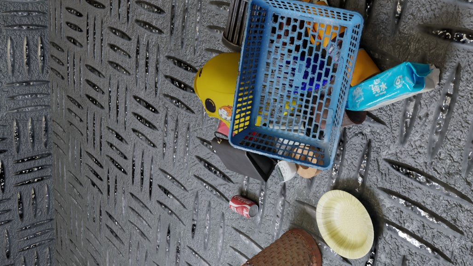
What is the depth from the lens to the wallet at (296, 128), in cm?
117.6
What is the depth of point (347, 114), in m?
1.019
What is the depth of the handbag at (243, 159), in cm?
129.9
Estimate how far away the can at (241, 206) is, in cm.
141.8
